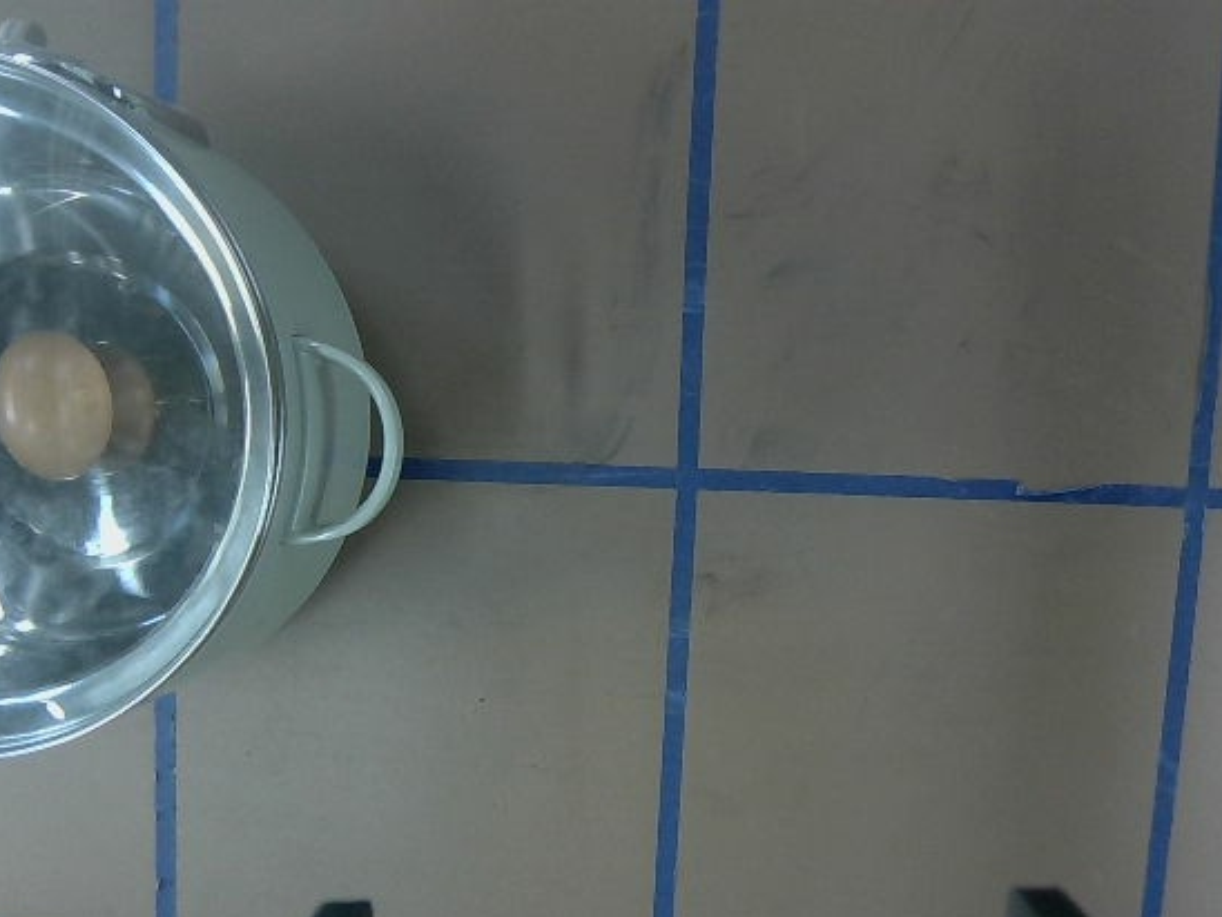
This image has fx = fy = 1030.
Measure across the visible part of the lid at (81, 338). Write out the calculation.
Real span: about 21.7 cm
Opposite edges: (81, 85), (81, 730)
Span in the image = 730 - 85 = 645 px
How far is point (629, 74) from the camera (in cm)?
45.6
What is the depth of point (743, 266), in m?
0.465
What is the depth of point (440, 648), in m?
0.487
